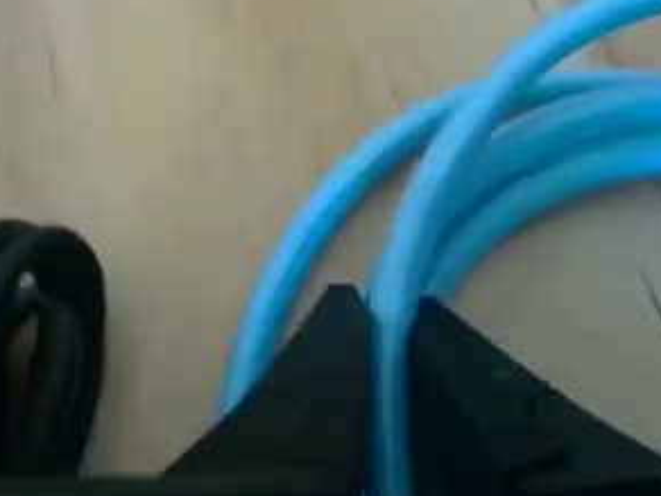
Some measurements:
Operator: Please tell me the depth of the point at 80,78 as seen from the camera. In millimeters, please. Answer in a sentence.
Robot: Measured from the camera, the point at 80,78 is 111 mm away.
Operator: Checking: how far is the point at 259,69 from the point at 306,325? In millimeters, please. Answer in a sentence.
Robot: The Euclidean distance from the point at 259,69 to the point at 306,325 measures 44 mm.
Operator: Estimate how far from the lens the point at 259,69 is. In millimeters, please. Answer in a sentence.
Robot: The distance between the camera and the point at 259,69 comes out to 114 mm.
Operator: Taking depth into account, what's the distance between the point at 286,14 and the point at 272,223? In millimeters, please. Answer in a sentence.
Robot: The segment joining the point at 286,14 and the point at 272,223 has a length of 36 mm.
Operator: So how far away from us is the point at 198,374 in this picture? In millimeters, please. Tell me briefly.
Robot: The point at 198,374 sits 99 mm from the camera.
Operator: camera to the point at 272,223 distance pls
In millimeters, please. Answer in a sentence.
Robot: The point at 272,223 lies at roughly 106 mm from the camera.
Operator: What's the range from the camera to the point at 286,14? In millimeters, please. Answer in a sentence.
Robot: The range from the camera to the point at 286,14 is 118 mm.
